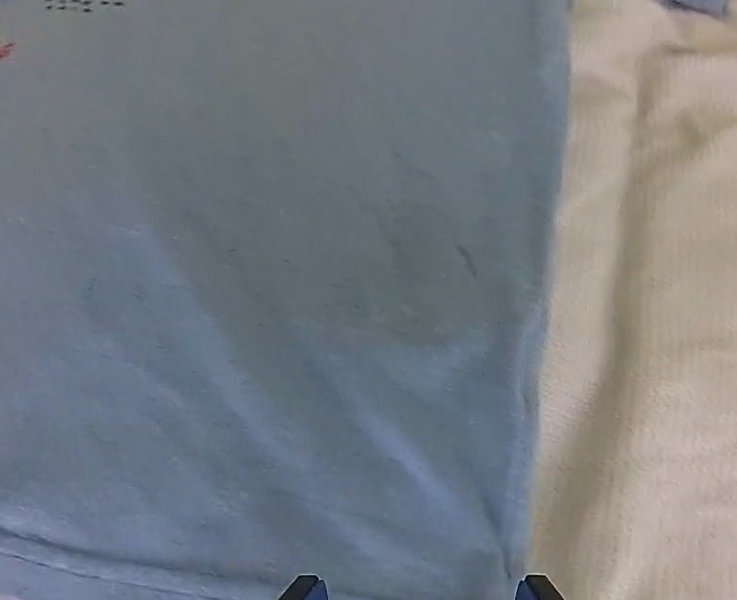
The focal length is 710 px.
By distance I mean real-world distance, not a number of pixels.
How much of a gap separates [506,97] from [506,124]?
15 millimetres

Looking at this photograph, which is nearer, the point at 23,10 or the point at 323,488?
the point at 323,488

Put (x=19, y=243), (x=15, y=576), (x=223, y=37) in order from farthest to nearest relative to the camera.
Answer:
(x=223, y=37) > (x=19, y=243) > (x=15, y=576)

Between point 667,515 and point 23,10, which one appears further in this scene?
point 23,10

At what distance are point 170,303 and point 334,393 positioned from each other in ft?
0.185

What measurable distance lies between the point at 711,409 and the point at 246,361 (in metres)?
0.141

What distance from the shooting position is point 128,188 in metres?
0.223

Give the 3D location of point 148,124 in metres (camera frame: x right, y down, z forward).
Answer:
(-0.077, -0.064, 0.238)

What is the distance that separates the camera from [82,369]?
0.633 feet

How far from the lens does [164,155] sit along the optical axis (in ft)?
0.756

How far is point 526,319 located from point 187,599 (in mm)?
124

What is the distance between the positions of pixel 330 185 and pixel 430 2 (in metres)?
0.112

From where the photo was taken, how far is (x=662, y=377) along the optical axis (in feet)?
0.668

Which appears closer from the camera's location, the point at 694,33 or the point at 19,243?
the point at 19,243

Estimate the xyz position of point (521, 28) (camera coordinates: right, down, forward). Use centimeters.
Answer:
(6.1, -11.7, 27.9)

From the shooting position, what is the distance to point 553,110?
25.3cm

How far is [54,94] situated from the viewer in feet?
0.815

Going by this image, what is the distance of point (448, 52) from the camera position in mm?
266

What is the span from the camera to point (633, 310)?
0.216 m

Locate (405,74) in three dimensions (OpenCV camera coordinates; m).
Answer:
(0.012, -0.085, 0.257)

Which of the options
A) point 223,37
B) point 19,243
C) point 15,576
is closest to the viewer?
point 15,576

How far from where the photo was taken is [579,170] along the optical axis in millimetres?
244

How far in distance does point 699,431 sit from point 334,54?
7.35 inches
